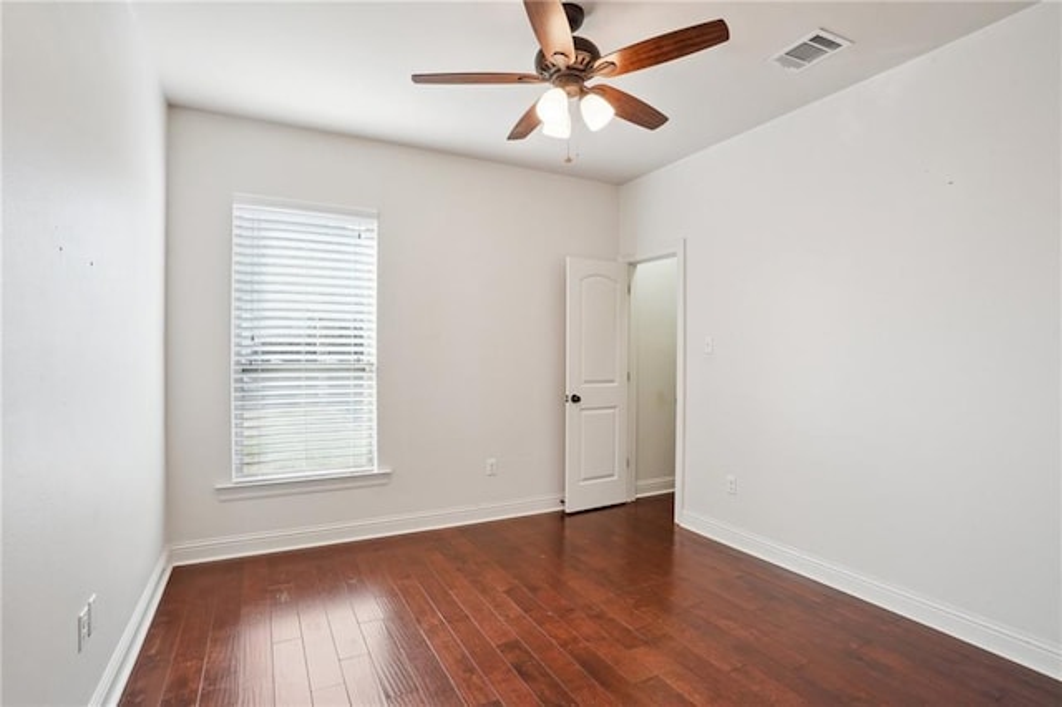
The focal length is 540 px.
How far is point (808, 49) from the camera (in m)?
2.68
